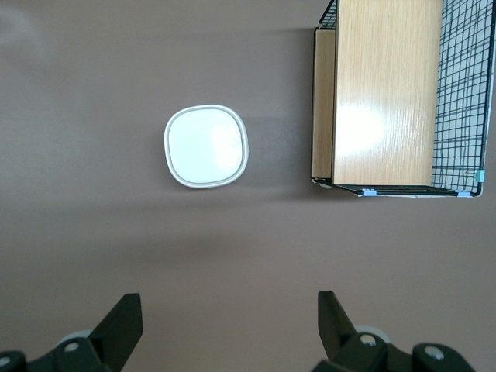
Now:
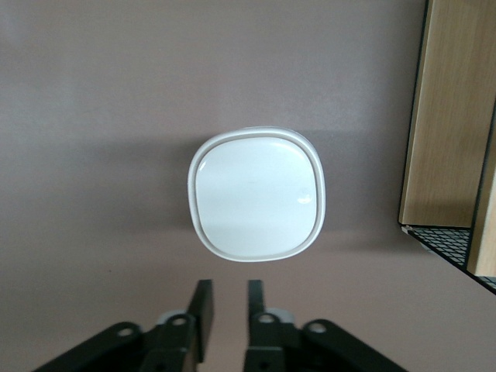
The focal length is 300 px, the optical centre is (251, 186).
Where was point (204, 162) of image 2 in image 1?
[173, 124]
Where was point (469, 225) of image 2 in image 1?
hidden
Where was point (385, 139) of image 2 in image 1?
[297, 122]
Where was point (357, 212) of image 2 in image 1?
[282, 173]
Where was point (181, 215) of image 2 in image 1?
[160, 177]
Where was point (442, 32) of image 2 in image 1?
[324, 54]
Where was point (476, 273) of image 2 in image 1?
[332, 183]
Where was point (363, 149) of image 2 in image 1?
[283, 129]
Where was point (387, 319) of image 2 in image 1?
[309, 252]
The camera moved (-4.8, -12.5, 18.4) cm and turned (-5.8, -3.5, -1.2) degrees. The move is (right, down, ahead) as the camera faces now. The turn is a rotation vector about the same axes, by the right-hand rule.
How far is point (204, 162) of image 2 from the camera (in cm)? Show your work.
Same point in image 1: (173, 124)
Lens distortion: small
Without the rotation = (173, 124) rotated by (5.8, 3.5, 1.2) degrees = (192, 91)
Parallax in y = 91 - 162 = -71 px
Pixels from centre = 91 - 186 = -95 px
Depth = (focal length * move down - pixels from centre * move ahead) / parallax = (300 * (-12.5) - (-95) * 18.4) / (-71) = (-3750 - (-1748)) / (-71) = -2002 / (-71) = 28.2 cm
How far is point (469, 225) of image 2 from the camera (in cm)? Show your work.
Same point in image 1: hidden, so can't triangulate
Depth by eye ≈ 40.3 cm
